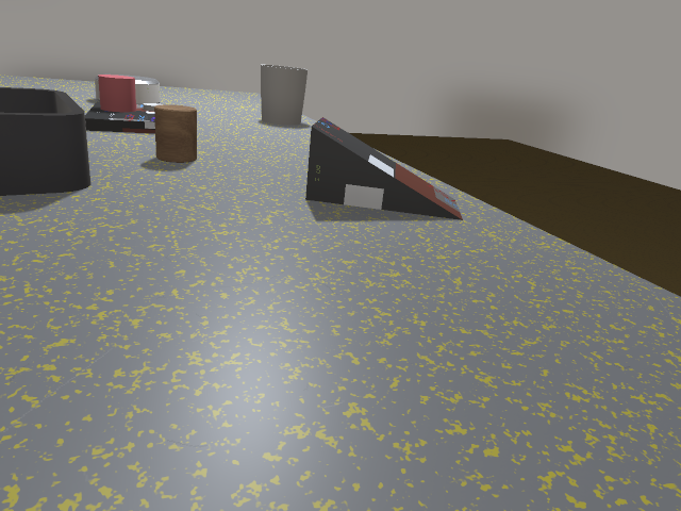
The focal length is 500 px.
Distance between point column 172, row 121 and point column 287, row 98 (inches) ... 11.1 inches
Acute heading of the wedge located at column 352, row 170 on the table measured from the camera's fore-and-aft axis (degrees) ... 86°
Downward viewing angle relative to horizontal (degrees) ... 22°
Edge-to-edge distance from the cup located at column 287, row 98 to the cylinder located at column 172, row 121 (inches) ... 9.6 inches
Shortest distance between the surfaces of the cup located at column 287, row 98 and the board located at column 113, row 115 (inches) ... 4.7 inches
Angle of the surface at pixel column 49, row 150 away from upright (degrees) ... 0°
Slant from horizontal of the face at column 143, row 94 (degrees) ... 90°
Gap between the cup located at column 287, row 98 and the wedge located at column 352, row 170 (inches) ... 11.6 inches
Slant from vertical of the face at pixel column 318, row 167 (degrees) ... 0°
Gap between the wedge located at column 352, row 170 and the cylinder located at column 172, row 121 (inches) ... 4.4 inches
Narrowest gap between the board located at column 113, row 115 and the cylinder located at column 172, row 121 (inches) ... 3.8 inches
